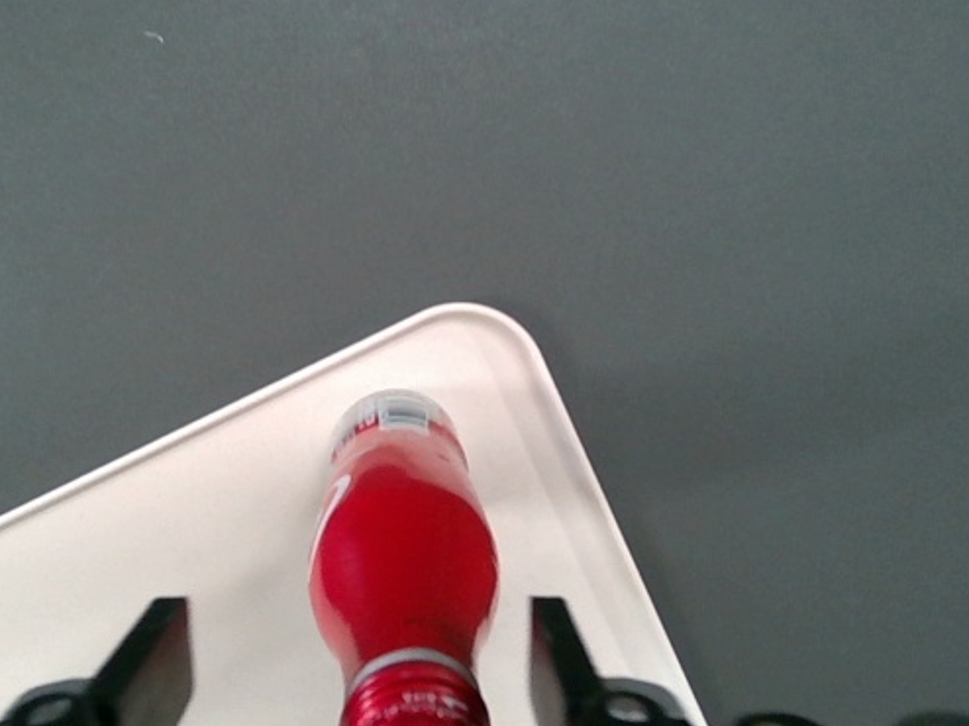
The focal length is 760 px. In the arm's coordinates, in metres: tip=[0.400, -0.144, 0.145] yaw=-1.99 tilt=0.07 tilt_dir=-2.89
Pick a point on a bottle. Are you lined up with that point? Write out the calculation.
Bottle: pixel (403, 562)
Spot straight below the gripper: (350, 625)
Offset right in the picture: about 0.012 m
Offset up in the picture: about 0.008 m
Picture right, in the arm's axes = (cos(yaw), sin(yaw)) = (cos(-1.99), sin(-1.99)) = (-0.407, -0.913)
Picture up, in the arm's axes = (-sin(yaw), cos(yaw)) = (0.913, -0.407)
Move = offset right * picture right + offset up * picture up = 0.012 * (-0.407, -0.913) + 0.008 * (0.913, -0.407) = (0.002, -0.014) m
Target = tip + move = (0.400, -0.144) + (0.002, -0.014) = (0.402, -0.158) m
Length of the move = sqrt(0.002^2 + (-0.014)^2) = 0.014 m
Lined up (within 0.02 m)? 0.014 < 0.02, so yes
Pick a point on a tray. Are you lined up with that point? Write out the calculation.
Tray: pixel (20, 605)
Spot straight below the gripper: (350, 625)
Offset right in the picture: about -0.144 m
Offset up in the picture: about -0.072 m, after correcting for the viewing angle (in raw pixels, the point is above the landing spot)
Picture right, in the arm's axes = (cos(yaw), sin(yaw)) = (cos(-1.99), sin(-1.99)) = (-0.407, -0.913)
Picture up, in the arm's axes = (-sin(yaw), cos(yaw)) = (0.913, -0.407)
Move = offset right * picture right + offset up * picture up = -0.144 * (-0.407, -0.913) + (-0.072) * (0.913, -0.407) = (-0.007, 0.161) m
Target = tip + move = (0.400, -0.144) + (-0.007, 0.161) = (0.393, 0.017) m
Length of the move = sqrt((-0.007)^2 + 0.161^2) = 0.161 m
Lined up (within 0.02 m)? 0.161 >= 0.02, so no
